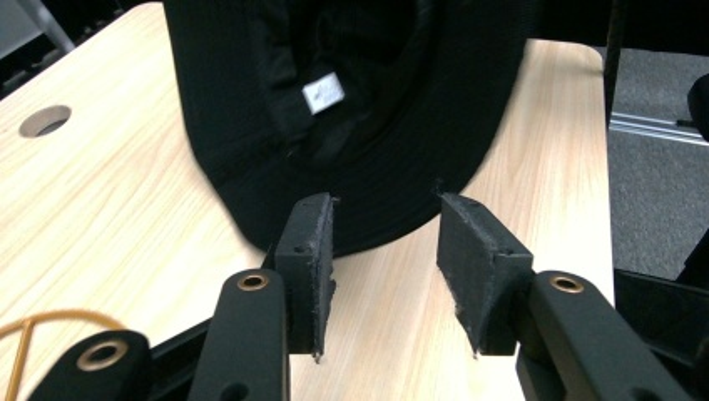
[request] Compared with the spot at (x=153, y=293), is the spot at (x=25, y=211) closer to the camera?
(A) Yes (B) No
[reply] B
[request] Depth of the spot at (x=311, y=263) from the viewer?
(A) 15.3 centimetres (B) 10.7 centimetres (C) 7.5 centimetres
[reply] C
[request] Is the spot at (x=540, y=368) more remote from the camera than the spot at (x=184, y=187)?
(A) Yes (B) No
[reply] B
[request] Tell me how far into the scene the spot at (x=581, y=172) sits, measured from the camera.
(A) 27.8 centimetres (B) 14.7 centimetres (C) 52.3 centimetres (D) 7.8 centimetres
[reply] A
